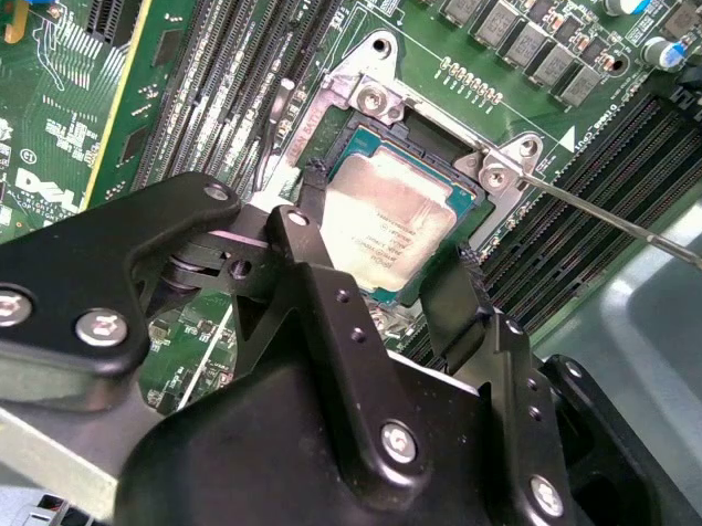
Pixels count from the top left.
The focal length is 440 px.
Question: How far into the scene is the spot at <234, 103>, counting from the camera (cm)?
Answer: It's about 13.1 centimeters away.

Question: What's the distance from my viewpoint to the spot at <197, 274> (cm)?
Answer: Somewhere near 9.8 centimeters.

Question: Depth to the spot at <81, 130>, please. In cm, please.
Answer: That's 13.8 centimeters.

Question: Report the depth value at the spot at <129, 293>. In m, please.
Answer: About 0.067 meters.

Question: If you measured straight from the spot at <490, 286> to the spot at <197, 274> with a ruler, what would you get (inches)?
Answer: It's about 4.4 inches.

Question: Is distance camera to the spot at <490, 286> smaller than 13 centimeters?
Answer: No

